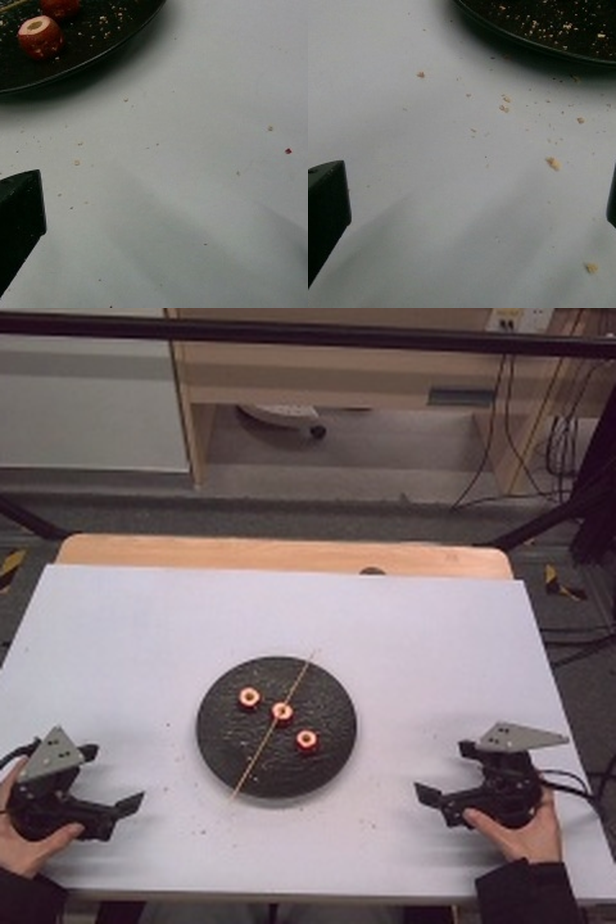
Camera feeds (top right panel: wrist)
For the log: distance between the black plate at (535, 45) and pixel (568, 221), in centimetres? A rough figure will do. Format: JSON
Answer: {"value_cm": 10}
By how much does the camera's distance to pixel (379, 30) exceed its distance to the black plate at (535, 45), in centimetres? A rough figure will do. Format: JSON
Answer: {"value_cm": 3}
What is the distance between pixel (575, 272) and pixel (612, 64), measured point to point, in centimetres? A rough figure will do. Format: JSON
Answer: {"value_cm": 11}
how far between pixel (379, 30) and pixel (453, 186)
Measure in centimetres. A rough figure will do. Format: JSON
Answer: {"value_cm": 13}
